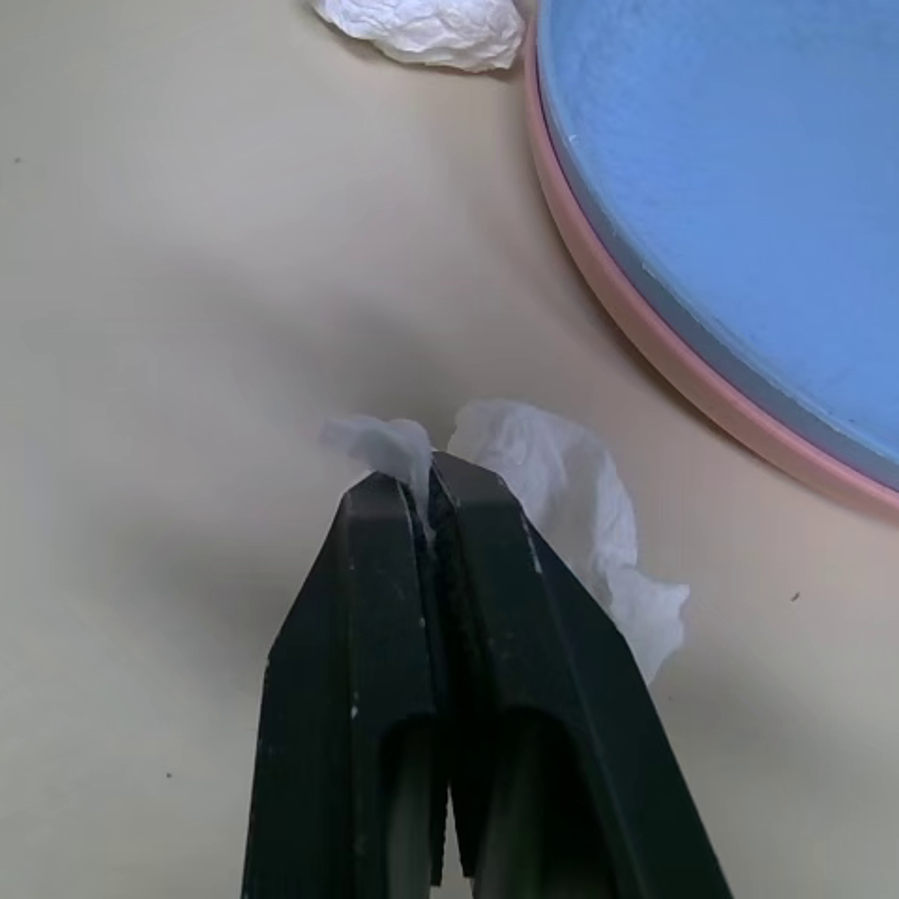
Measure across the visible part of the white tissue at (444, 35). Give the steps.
Real span ~ 4.1 cm
Edges: (347, 35), (523, 35)
Span in the image = 523 - 347 = 176 px
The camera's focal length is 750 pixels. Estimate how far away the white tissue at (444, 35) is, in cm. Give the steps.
Depth = focal length * real span / span in the image = 750 * 4.1 / 176 = 17.5 cm
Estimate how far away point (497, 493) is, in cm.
7.7
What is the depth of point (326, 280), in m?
0.160
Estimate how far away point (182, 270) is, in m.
0.157
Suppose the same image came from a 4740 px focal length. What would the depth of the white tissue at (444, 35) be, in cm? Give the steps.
Depth = focal length * real span / span in the image = 4740 * 4.1 / 176 = 110.4 cm
